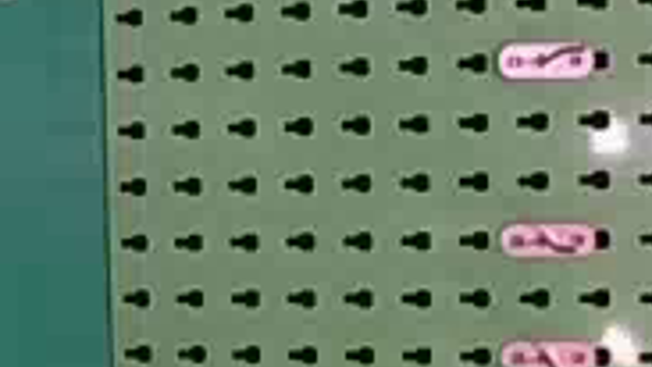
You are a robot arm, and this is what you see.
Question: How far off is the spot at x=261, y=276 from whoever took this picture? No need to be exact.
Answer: 72cm

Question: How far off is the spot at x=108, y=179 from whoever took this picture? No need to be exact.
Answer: 74cm

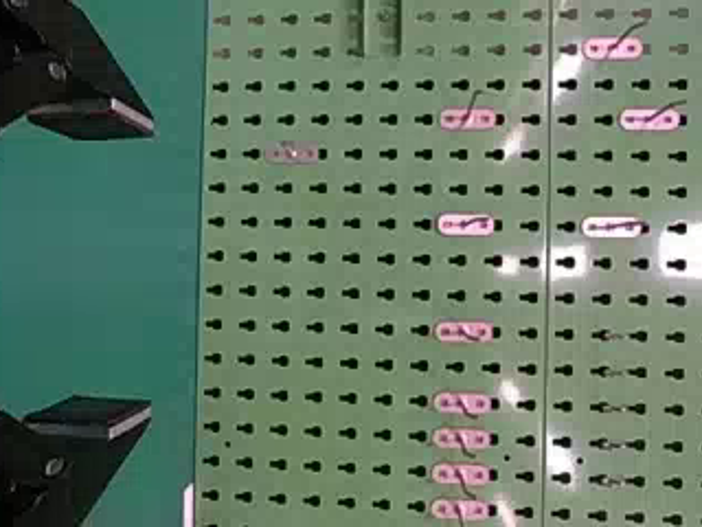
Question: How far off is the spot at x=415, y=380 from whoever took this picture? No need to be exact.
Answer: 71cm

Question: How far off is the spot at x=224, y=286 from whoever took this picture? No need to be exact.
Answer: 74cm

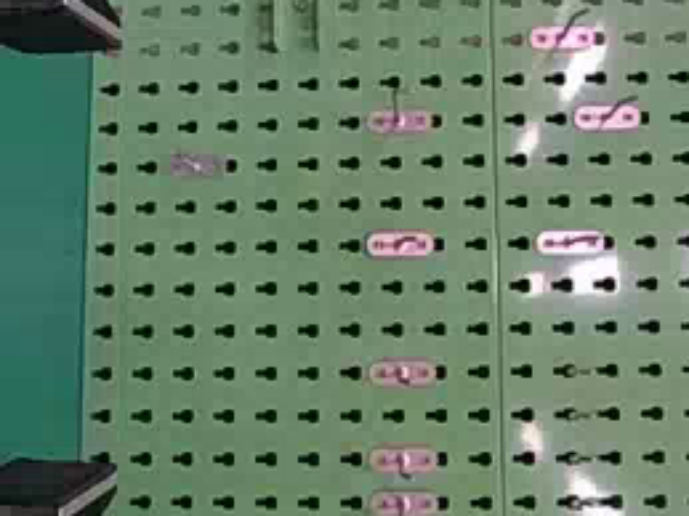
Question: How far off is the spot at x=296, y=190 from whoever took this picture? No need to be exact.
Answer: 75cm

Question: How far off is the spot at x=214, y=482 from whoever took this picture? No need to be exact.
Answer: 73cm

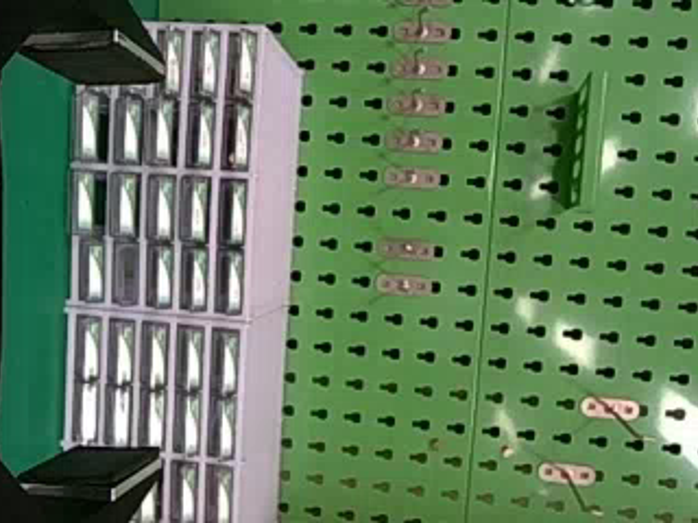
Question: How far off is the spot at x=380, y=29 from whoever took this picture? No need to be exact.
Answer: 79cm

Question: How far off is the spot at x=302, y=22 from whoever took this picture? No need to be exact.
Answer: 78cm

